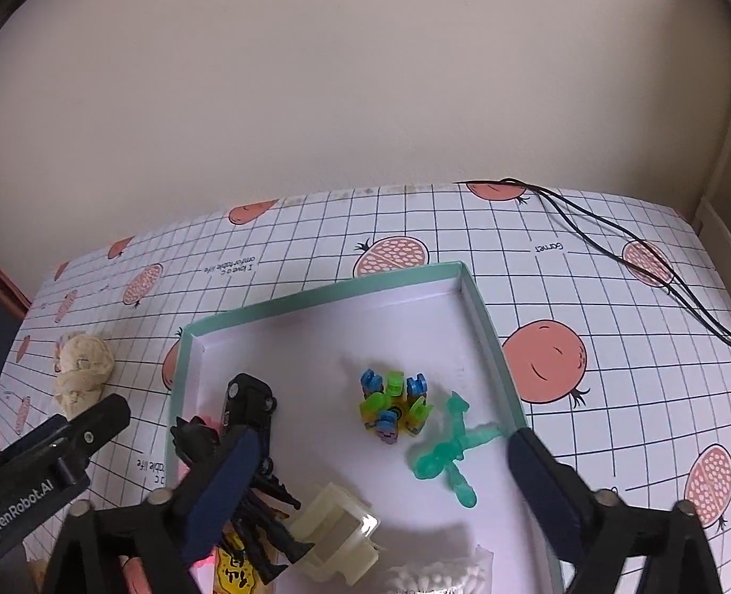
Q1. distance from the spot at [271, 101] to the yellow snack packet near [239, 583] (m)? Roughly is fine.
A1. 0.45

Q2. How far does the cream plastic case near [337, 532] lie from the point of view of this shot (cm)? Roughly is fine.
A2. 13

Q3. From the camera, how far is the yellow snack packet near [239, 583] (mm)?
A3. 119

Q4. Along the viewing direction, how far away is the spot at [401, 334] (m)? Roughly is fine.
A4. 0.23

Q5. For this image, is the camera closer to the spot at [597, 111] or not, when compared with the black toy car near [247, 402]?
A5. No.

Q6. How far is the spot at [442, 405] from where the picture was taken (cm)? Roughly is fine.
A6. 19

